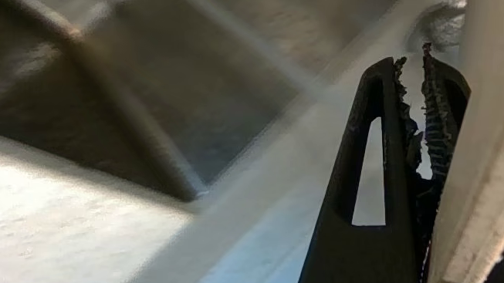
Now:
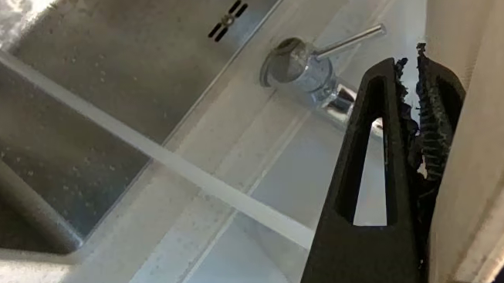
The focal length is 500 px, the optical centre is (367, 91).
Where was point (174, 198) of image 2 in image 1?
[298, 160]
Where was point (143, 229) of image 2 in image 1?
[263, 188]
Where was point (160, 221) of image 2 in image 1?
[280, 183]
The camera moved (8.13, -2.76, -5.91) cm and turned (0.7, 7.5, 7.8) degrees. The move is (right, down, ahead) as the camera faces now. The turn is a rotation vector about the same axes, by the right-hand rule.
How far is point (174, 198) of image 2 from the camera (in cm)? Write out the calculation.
Same point in image 1: (298, 160)
Lens distortion: small
Without the rotation = (298, 160) rotated by (-0.7, -7.5, -7.8) degrees = (241, 182)
Disparity in x = 241 - 174 = 67 px
Pixels from centre = 241 - 367 = -126 px
Depth = (focal length × move right - pixels from centre × move ahead) / disparity = (500 × 8.13 - (-126) × (-5.91)) / 67 = (4065 - 744.66) / 67 = 3320.34 / 67 = 49.6 cm
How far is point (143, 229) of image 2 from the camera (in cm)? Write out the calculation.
Same point in image 1: (263, 188)
Lens distortion: small
Without the rotation = (263, 188) rotated by (-0.7, -7.5, -7.8) degrees = (208, 216)
Disparity in x = 208 - 143 = 65 px
Pixels from centre = 208 - 367 = -159 px
Depth = (focal length × move right - pixels from centre × move ahead) / disparity = (500 × 8.13 - (-159) × (-5.91)) / 65 = (4065 - 939.69) / 65 = 3125.31 / 65 = 48.1 cm
